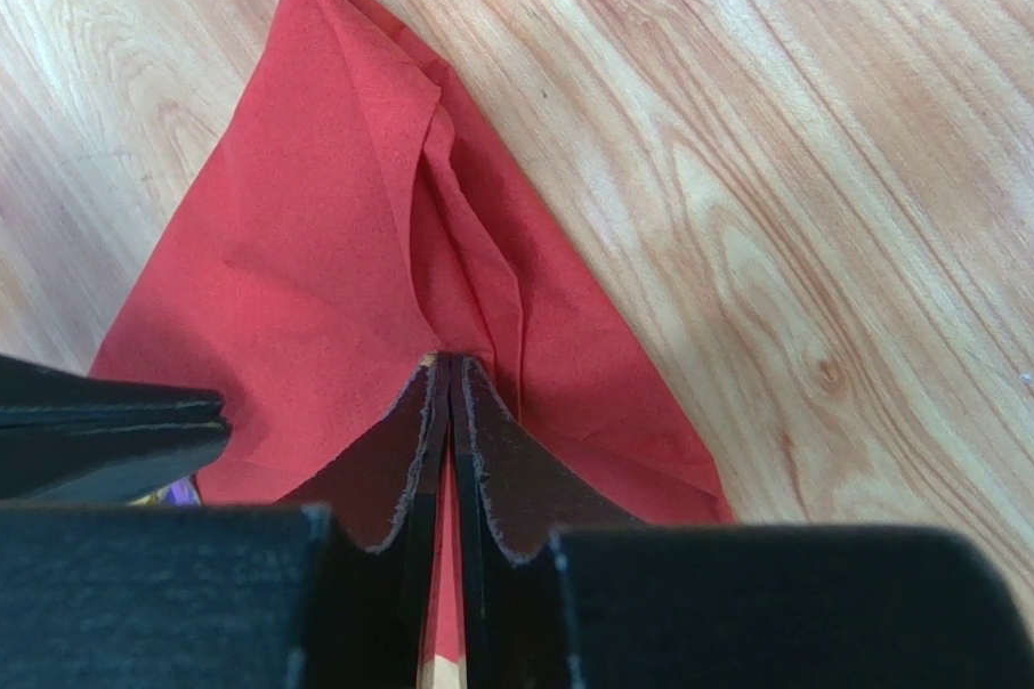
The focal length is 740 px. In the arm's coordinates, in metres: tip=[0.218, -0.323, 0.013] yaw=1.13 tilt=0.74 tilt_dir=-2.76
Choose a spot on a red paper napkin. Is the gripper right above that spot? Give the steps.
Red paper napkin: at (366, 251)
Going straight down, the gripper lands at: (468, 367)
Gap right in the image ≈ -0.019 m
Gap up in the image ≈ 0.024 m
Image right, in the arm's axes = (cos(yaw), sin(yaw)) = (cos(1.13), sin(1.13)) = (0.427, 0.904)
Image up, in the arm's axes = (-sin(yaw), cos(yaw)) = (-0.904, 0.427)
Move = gap right × image right + gap up × image up = -0.019 × (0.427, 0.904) + 0.024 × (-0.904, 0.427) = (-0.030, -0.007) m
Goal = tip + move = (0.218, -0.323) + (-0.030, -0.007) = (0.188, -0.330) m
Length of the move = √((-0.030)² + (-0.007)²) = 0.031 m
Lined up (within 0.02 m)? 0.031 ≥ 0.02, so no
